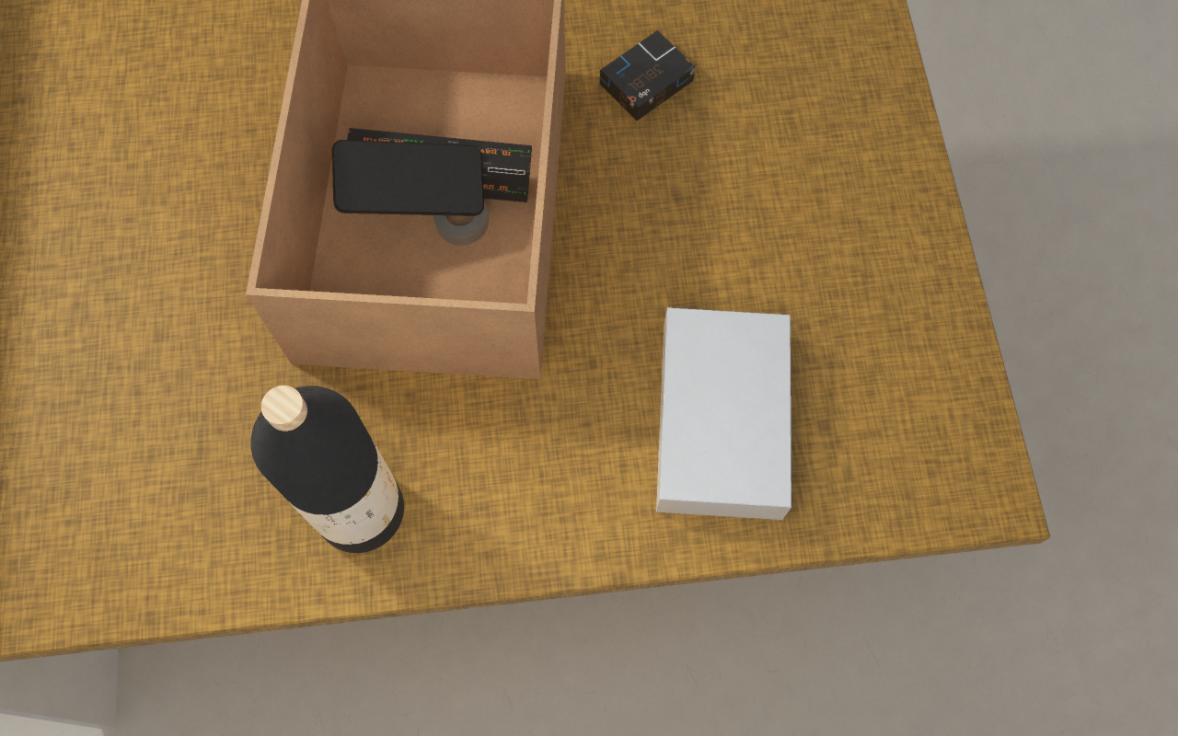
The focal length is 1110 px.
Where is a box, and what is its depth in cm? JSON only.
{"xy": [647, 74], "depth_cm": 126.0}
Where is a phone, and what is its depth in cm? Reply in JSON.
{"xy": [407, 178], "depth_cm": 113.8}
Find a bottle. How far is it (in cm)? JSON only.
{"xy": [327, 466], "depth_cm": 86.2}
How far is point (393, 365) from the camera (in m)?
1.144
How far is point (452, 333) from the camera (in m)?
1.055
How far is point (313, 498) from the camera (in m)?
0.891
